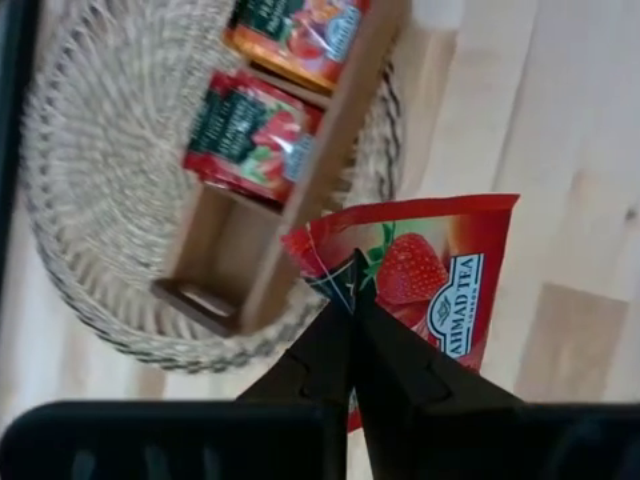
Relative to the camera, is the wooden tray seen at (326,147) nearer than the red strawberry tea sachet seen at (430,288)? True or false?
false
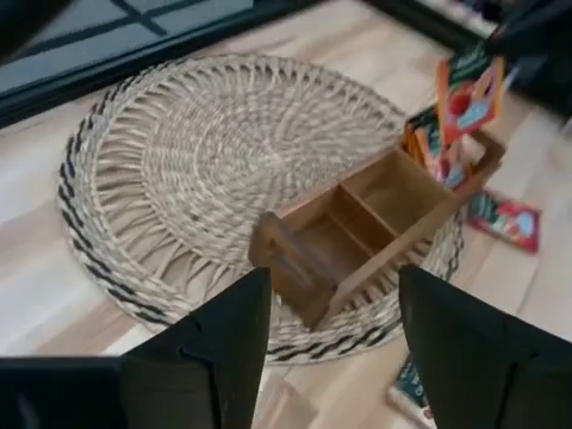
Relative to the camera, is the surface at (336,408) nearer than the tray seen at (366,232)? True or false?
true
